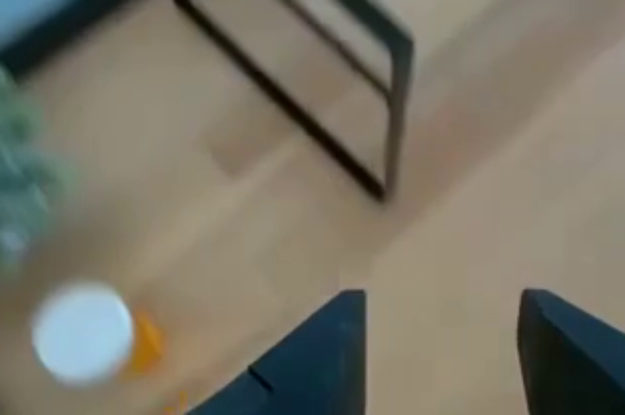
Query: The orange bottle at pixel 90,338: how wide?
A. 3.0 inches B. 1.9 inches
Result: B. 1.9 inches
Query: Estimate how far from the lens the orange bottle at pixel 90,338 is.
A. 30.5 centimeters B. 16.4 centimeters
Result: A. 30.5 centimeters
